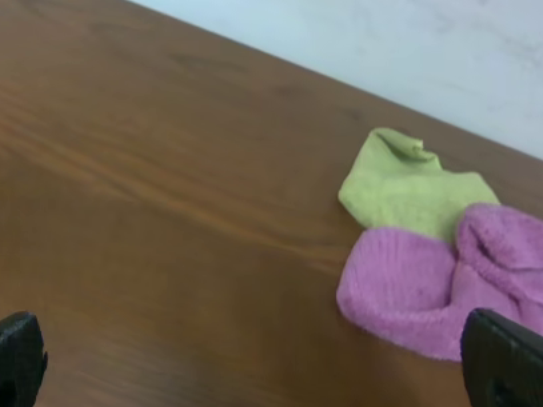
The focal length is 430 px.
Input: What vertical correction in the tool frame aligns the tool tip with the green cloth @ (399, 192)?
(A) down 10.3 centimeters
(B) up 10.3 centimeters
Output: A
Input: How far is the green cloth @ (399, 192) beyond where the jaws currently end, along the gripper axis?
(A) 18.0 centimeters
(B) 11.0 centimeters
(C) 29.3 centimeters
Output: C
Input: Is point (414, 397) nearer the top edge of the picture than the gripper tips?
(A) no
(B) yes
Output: A
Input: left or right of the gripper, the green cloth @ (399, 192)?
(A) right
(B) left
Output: A
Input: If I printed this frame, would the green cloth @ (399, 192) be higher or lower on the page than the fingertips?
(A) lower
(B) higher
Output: B
